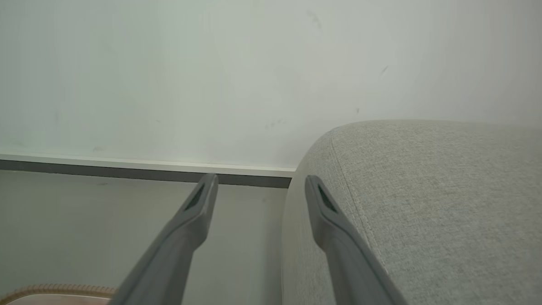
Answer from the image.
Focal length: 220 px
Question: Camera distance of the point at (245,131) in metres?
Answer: 0.572

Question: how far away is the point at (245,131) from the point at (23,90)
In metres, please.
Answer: 0.560

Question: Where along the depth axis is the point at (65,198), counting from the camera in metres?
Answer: 0.563

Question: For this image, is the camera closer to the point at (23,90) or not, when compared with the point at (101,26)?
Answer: No.

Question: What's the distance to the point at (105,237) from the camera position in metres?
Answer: 0.482

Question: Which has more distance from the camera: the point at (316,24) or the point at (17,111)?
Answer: point at (17,111)

